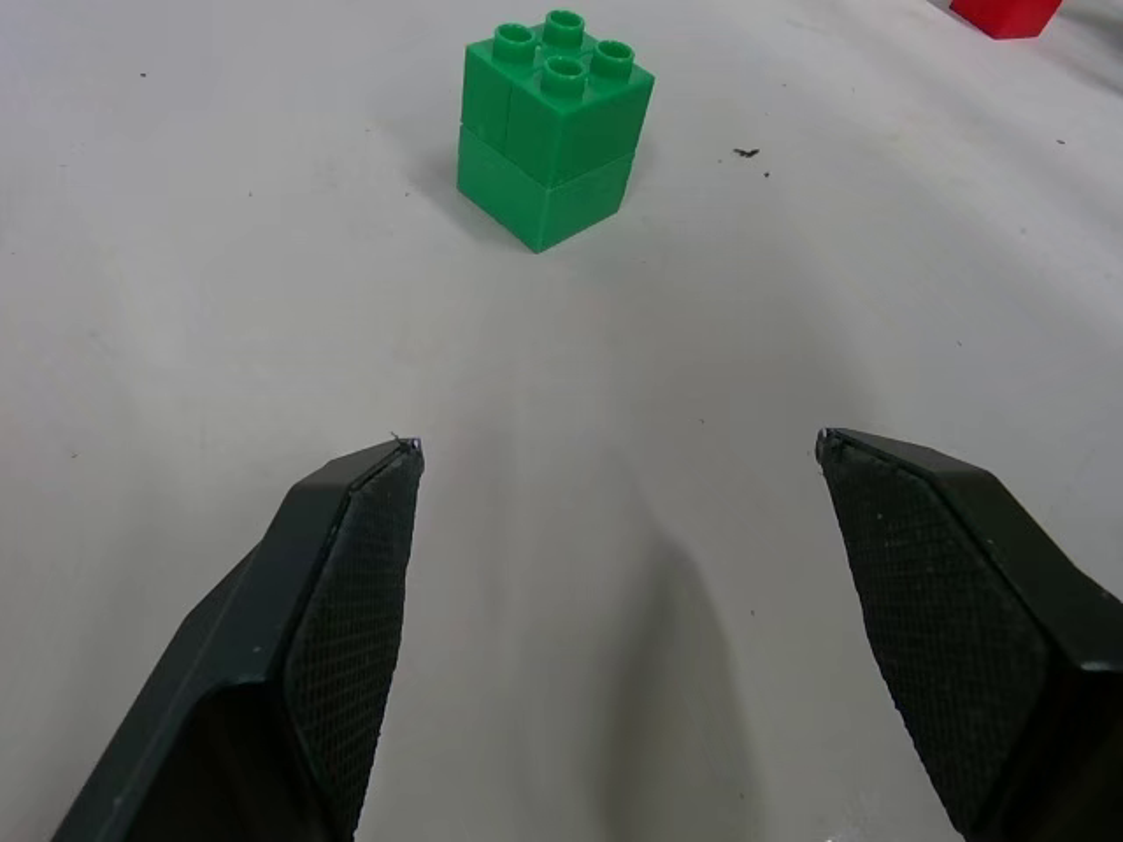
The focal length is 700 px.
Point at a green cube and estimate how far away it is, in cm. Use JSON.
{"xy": [553, 139], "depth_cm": 15.7}
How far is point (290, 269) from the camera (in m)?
0.164
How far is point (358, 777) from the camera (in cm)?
7.0
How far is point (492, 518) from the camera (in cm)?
13.0
